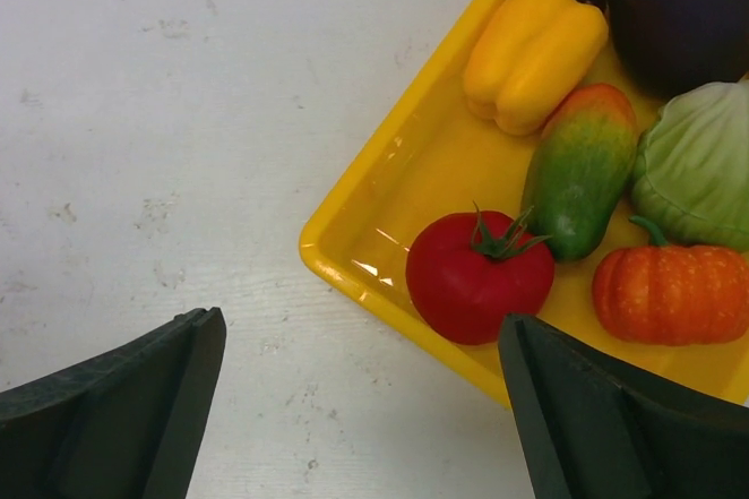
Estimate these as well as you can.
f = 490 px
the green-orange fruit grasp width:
55 millimeters
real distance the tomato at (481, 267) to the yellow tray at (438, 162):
108 millimeters
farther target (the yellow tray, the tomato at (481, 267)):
The yellow tray
